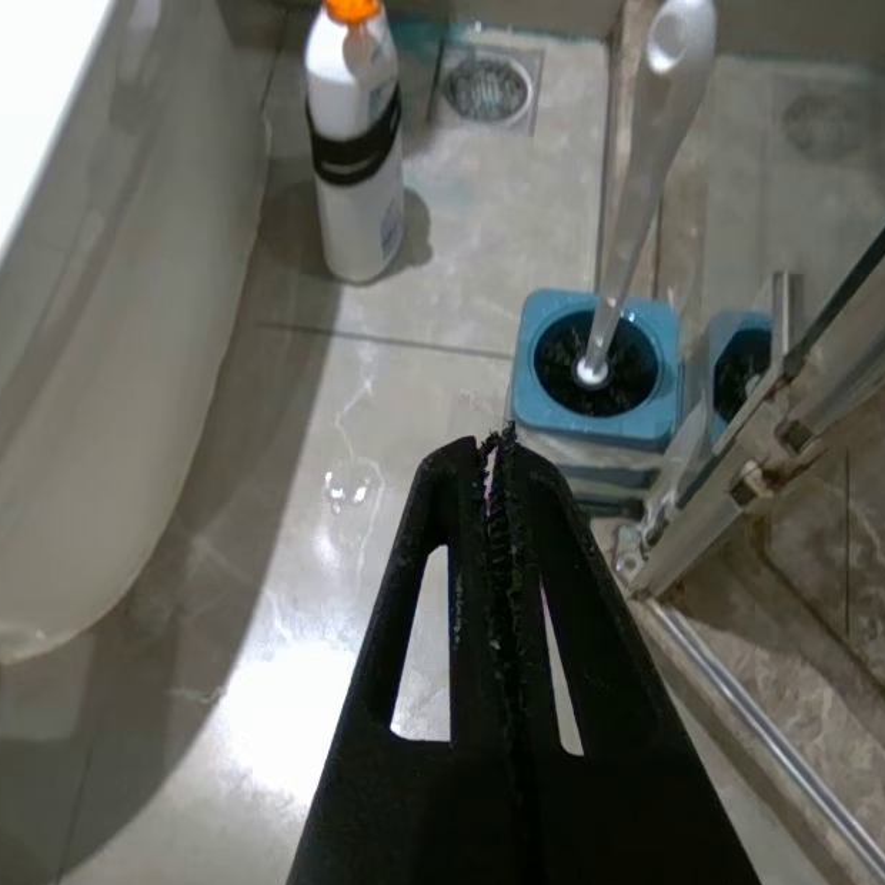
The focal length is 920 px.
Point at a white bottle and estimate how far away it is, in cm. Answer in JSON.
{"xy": [354, 97], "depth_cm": 61.1}
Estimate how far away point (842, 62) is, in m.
0.843
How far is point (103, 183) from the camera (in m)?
0.420
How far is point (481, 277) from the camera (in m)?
0.809
